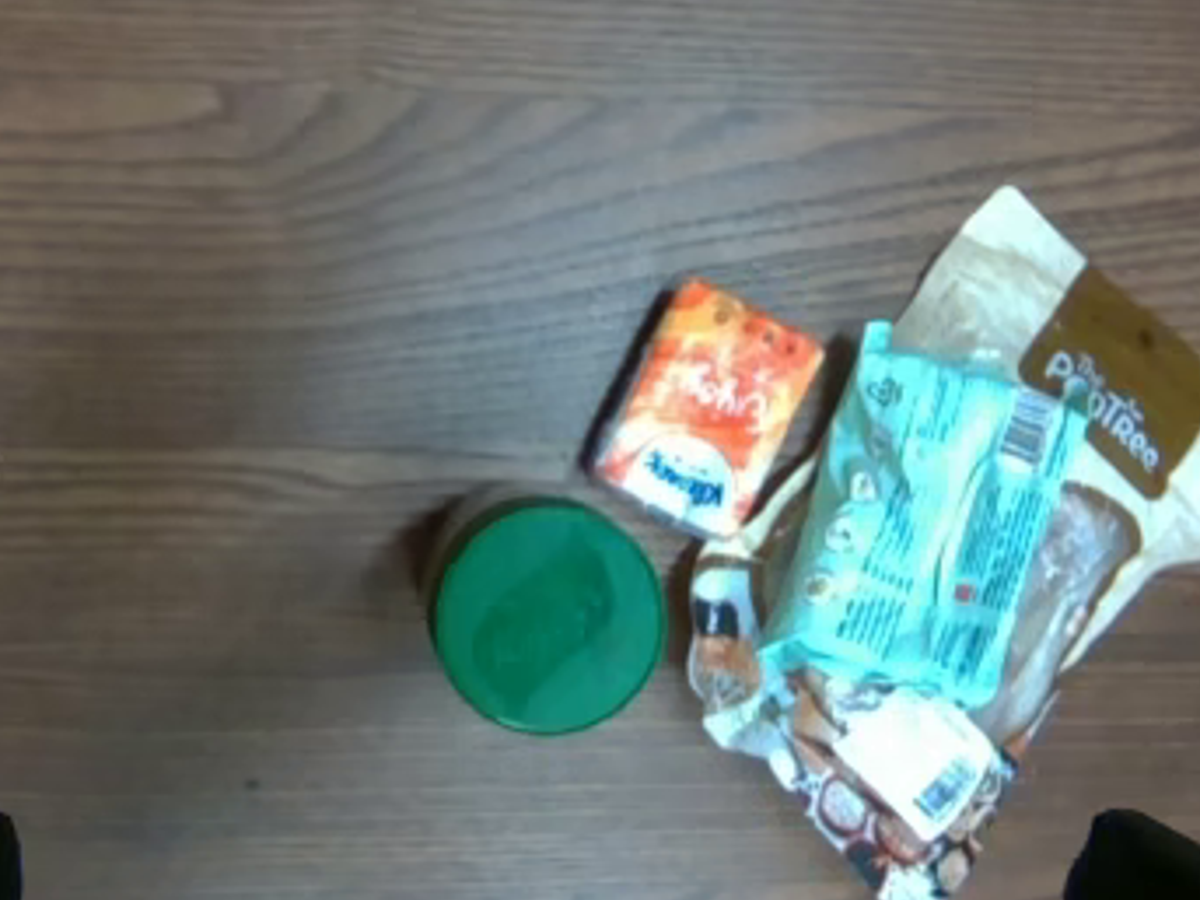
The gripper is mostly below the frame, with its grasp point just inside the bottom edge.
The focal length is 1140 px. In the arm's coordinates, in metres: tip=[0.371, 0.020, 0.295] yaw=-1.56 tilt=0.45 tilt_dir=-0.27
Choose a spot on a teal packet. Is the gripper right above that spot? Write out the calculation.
Teal packet: at (953, 446)
Where the gripper would land: (411, 531)
Error right in the image ≈ 0.175 m
Error up in the image ≈ 0.032 m
Image right, in the arm's axes = (cos(yaw), sin(yaw)) = (cos(-1.56), sin(-1.56)) = (0.011, -1.000)
Image up, in the arm's axes = (-sin(yaw), cos(yaw)) = (1.000, 0.011)
Move = error right × image right + error up × image up = 0.175 × (0.011, -1.000) + 0.032 × (1.000, 0.011) = (0.034, -0.175) m
Goal = tip + move = (0.371, 0.020) + (0.034, -0.175) = (0.405, -0.155) m
Length of the move = √(0.034² + (-0.175)²) = 0.178 m
Lined up (within 0.02 m)? 0.178 ≥ 0.02, so no
